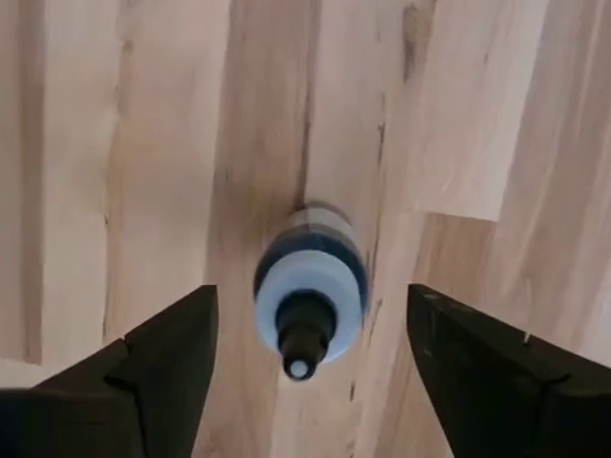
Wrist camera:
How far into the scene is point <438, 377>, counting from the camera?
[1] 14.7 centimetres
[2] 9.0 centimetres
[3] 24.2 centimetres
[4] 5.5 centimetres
[2]
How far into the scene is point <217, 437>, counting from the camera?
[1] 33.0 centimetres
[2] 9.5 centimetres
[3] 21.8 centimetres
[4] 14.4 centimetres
[3]
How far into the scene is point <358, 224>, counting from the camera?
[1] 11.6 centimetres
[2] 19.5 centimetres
[2]
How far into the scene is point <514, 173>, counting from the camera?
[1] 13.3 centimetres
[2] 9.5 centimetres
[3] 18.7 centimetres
[3]
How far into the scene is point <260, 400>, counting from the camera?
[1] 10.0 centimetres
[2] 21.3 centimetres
[2]
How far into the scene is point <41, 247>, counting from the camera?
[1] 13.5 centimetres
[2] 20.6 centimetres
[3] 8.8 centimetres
[2]
